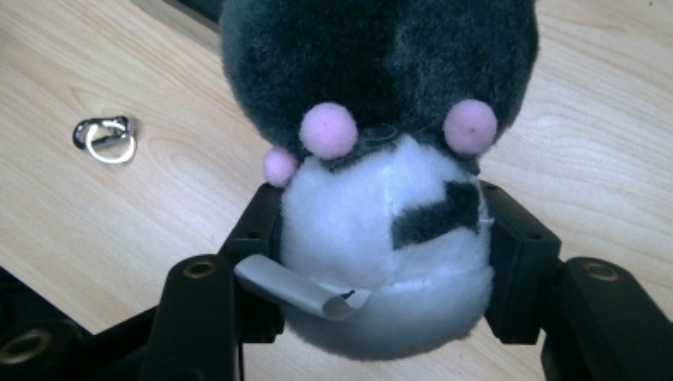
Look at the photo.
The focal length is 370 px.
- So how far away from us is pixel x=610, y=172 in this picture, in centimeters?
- 23.0 cm
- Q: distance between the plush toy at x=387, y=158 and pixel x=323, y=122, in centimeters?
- 1.4 cm
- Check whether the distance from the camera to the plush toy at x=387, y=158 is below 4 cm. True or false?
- false
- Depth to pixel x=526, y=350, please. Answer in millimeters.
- 229 mm
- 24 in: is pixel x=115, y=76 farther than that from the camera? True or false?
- false
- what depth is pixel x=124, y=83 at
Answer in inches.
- 10.9 in
